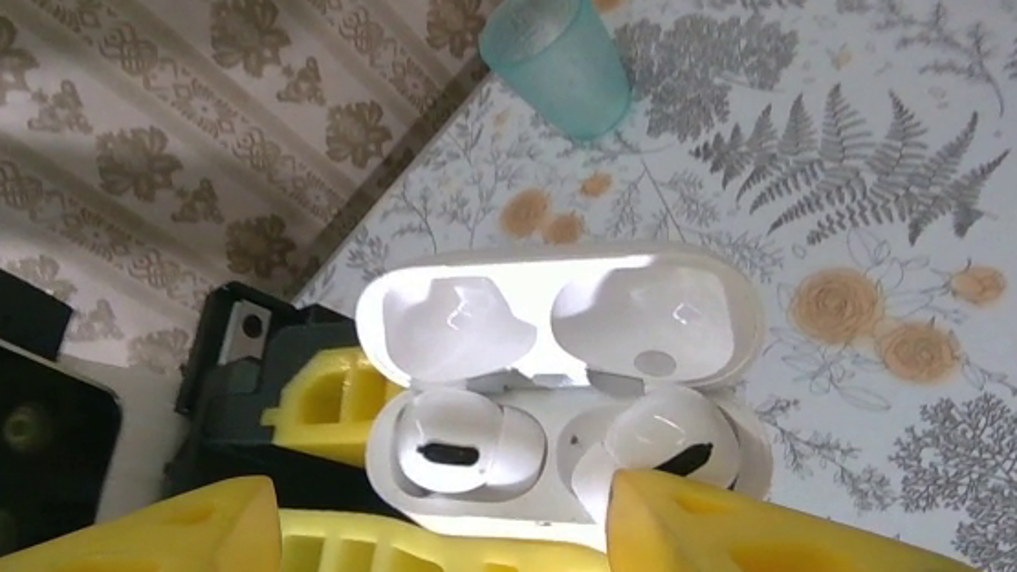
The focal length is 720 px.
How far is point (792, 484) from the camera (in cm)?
31.8
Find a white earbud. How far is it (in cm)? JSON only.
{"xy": [460, 442], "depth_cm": 10.2}
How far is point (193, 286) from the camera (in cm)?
66.6
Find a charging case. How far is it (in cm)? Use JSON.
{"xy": [563, 336], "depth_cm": 10.5}
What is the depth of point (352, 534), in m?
0.125
